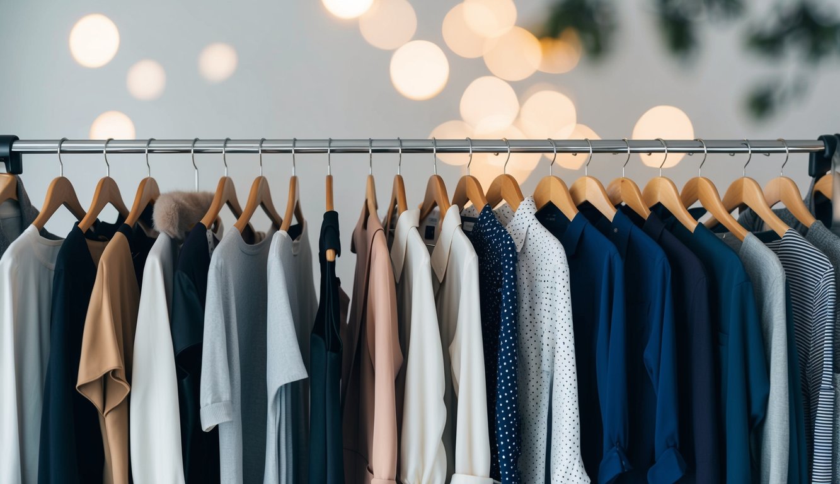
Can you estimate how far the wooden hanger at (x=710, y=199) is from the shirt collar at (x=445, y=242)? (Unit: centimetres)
about 56 cm
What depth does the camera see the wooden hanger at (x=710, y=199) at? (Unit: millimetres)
about 1968 mm
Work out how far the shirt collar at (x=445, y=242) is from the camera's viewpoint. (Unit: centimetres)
about 186 cm
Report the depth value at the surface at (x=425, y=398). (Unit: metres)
about 1.77 m
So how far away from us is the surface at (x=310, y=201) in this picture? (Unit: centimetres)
about 259 cm
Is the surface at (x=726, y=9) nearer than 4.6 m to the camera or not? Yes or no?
yes
